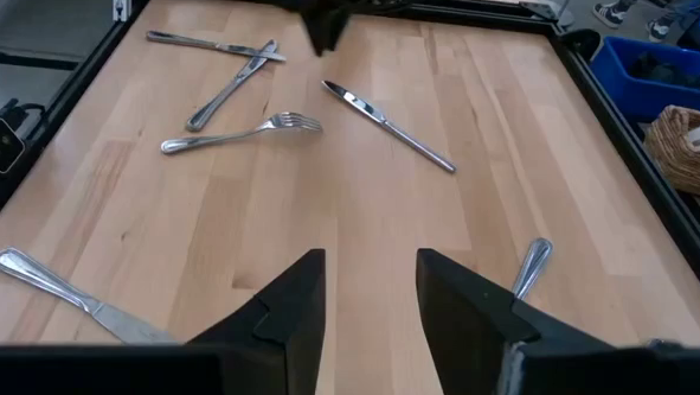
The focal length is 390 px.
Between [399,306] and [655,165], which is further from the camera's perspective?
[655,165]

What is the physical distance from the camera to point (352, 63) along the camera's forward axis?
1.939 feet

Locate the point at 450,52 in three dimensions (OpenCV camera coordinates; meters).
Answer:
(0.167, -0.240, 0.646)

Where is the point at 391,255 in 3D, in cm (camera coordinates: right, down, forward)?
(4.1, 5.7, 38.3)

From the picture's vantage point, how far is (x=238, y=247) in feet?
1.204

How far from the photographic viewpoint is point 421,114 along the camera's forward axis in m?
0.532

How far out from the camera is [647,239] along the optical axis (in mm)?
439

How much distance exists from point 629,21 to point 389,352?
3.541 m

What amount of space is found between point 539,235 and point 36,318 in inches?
18.90

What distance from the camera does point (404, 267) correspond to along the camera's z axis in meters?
0.377

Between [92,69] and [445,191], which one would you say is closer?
[445,191]

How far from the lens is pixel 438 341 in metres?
0.092

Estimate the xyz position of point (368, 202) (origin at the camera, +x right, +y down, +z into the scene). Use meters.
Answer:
(0.020, 0.005, 0.423)

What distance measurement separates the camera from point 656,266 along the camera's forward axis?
417mm

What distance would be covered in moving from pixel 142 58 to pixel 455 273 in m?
0.592

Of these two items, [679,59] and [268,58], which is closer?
[268,58]

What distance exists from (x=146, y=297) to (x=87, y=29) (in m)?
2.344

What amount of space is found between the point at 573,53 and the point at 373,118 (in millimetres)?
404

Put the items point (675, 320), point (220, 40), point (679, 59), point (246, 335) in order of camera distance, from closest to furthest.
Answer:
point (246, 335) → point (675, 320) → point (220, 40) → point (679, 59)

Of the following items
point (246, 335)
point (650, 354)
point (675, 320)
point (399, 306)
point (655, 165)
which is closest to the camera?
point (650, 354)

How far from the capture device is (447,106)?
0.551m

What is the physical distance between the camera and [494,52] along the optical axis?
66.3 centimetres

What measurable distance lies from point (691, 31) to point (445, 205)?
130.35 inches
